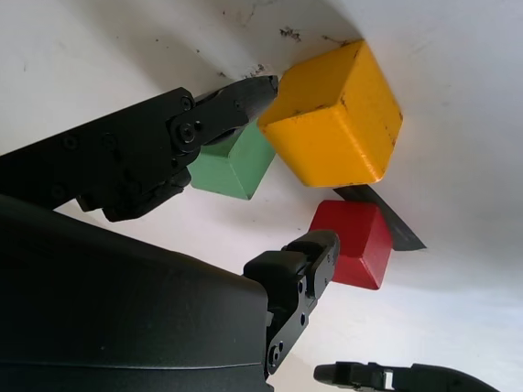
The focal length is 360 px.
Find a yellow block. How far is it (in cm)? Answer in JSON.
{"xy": [332, 122], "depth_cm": 15.0}
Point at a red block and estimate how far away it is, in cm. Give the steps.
Location: (359, 223)
Edges: (341, 282), (358, 202)
Apparent span = √((358 - 341)² + (282 - 202)²) = 82 px
Physical span ≈ 6.2 cm
Distance from the camera = focal length · physical span / apparent span = 360 · 6.2 / 82 = 27.2 cm
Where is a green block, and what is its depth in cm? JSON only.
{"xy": [231, 168], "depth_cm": 21.5}
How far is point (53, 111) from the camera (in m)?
0.387
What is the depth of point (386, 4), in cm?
14.8
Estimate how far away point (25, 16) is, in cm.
27.2
